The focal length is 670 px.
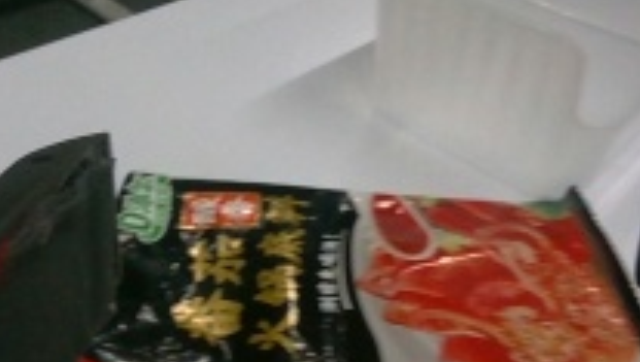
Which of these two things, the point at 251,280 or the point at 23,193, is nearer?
the point at 23,193

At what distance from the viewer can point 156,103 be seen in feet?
1.27

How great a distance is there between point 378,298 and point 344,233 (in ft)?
0.13

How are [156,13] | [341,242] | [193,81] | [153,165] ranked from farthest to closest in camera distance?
1. [156,13]
2. [193,81]
3. [153,165]
4. [341,242]

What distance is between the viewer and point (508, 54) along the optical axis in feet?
0.99

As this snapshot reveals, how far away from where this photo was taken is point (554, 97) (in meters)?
0.29

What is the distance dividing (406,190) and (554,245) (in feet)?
0.31

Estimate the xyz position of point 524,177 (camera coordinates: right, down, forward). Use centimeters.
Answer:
(10.1, -0.2, 33.3)

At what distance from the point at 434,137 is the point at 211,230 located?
14.9cm

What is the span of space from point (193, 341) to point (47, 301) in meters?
0.17

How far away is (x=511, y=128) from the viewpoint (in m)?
0.32

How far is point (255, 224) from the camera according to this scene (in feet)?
0.90

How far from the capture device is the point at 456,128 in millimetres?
350

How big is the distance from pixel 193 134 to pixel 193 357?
16.1 cm

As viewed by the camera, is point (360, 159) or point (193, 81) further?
point (193, 81)

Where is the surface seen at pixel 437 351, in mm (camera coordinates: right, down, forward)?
(38, 55, 219)

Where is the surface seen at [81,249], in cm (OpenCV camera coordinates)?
(-3.0, 0.8, 8.4)

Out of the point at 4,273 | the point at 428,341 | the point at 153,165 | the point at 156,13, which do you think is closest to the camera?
the point at 4,273

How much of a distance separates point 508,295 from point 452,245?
3.0cm

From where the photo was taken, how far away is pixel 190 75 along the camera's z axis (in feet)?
1.36

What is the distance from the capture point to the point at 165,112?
1.247 ft

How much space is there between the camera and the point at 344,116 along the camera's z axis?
1.277 ft

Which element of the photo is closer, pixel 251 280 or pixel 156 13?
pixel 251 280
